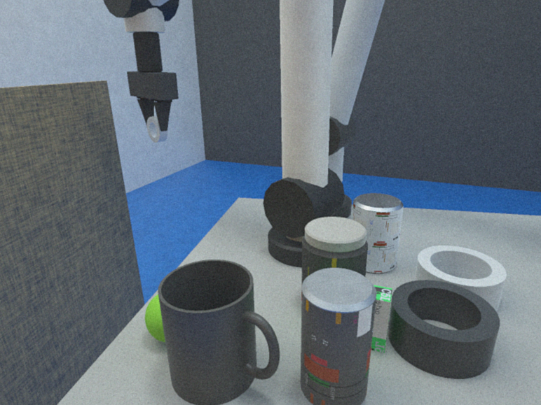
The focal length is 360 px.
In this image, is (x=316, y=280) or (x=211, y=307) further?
(x=211, y=307)

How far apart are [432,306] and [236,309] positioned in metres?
0.268

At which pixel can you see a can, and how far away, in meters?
(336, 338), 0.307 meters

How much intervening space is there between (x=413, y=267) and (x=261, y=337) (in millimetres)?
285

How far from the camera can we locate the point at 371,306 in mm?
306

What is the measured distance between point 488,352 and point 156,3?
736mm

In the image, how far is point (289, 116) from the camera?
21.03 inches

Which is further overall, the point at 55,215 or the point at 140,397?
the point at 55,215

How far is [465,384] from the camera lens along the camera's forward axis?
0.370 metres

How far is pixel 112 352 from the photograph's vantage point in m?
0.420

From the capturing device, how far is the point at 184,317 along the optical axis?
31.6cm

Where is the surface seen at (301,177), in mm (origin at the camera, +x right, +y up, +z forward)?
(48, 39, 557)

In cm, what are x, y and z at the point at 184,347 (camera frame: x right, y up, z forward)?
(-7.8, -13.2, 33.0)

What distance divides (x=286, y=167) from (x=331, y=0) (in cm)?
23.8

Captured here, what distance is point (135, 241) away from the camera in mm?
2545

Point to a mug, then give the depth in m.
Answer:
(213, 336), 0.323 m

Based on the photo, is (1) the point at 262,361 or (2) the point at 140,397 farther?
(1) the point at 262,361

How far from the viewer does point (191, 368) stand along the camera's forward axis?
33.7cm

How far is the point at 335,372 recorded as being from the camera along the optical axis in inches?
12.60
